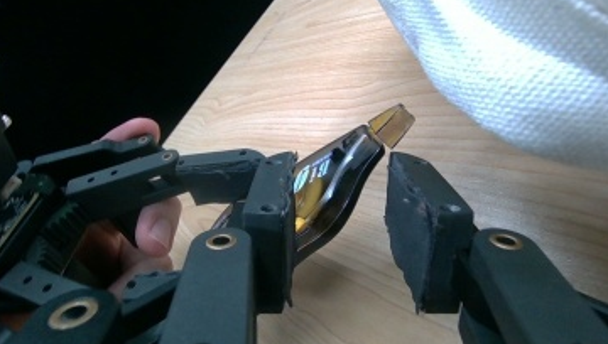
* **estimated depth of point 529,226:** 124mm
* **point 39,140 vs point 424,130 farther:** Point 39,140
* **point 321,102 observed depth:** 267mm
